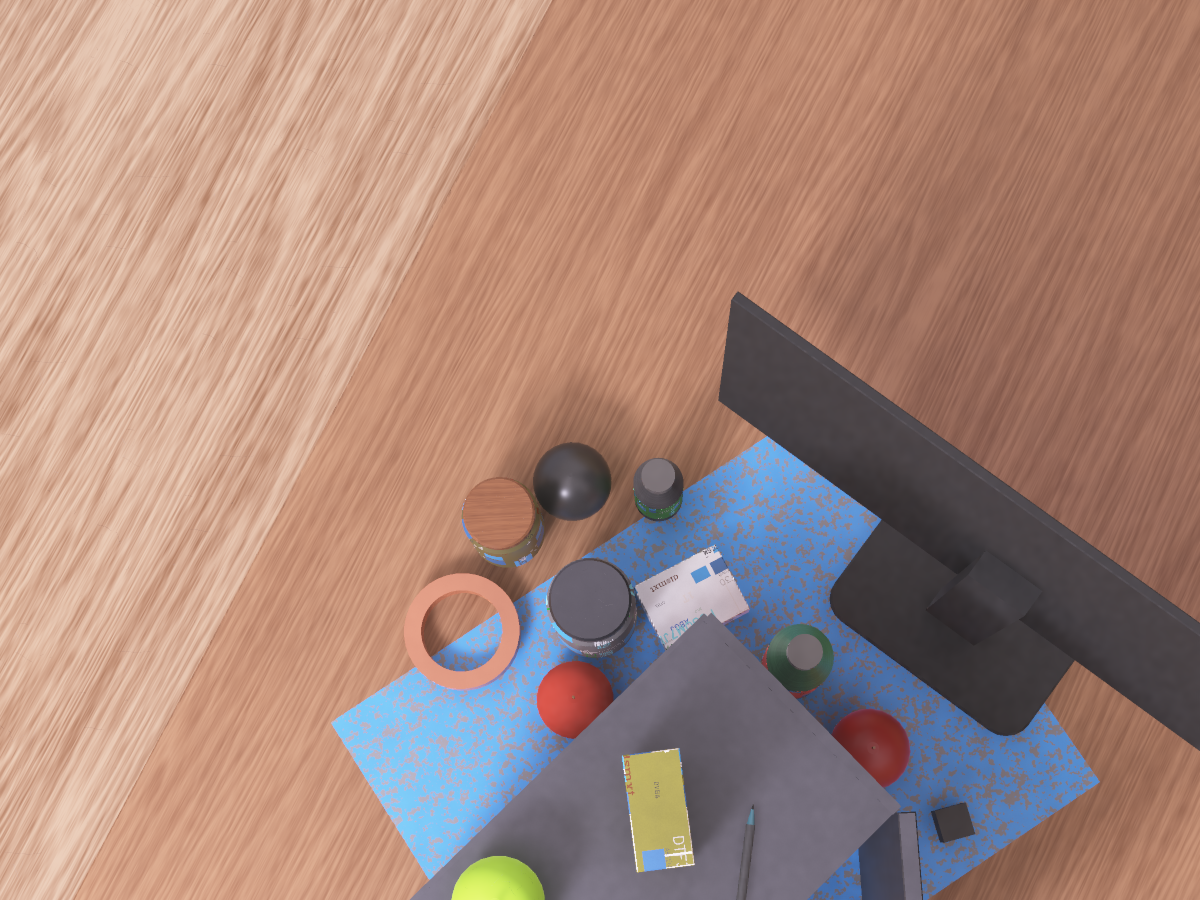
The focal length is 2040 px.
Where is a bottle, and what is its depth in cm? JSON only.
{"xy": [799, 658], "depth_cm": 172.6}
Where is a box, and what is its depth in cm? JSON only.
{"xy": [658, 810], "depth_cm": 139.0}
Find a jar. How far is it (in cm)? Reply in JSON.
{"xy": [592, 607], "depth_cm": 177.9}
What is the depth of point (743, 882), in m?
1.532
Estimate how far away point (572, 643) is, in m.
1.800
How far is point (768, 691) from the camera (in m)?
1.565
